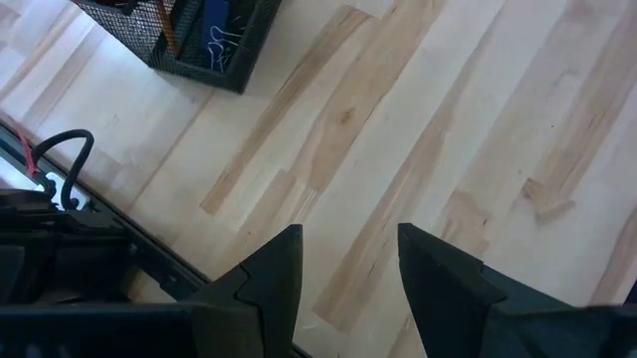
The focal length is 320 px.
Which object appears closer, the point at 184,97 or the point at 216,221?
the point at 216,221

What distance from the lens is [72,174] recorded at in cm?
25.8

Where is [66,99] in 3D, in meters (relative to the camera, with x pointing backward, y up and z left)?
(-0.327, 0.084, 0.262)

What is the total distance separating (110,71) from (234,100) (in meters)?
0.14

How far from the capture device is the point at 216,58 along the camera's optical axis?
285 millimetres

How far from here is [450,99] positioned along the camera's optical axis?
0.908 ft

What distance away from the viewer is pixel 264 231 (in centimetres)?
27.6

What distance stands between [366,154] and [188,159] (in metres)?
0.16

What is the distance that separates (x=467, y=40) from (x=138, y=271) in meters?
0.35

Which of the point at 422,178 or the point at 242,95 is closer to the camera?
the point at 422,178

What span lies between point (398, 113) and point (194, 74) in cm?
18.7

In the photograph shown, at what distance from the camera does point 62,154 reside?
0.32 metres

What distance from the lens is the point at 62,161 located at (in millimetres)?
314

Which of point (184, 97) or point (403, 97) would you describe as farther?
point (184, 97)

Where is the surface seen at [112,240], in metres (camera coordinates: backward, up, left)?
(-0.256, -0.047, 0.168)

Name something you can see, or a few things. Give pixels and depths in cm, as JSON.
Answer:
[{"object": "organizer", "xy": [184, 40], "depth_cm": 28.2}]

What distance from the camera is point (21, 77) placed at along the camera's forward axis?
13.35 inches

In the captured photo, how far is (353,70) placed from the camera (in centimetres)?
29.4
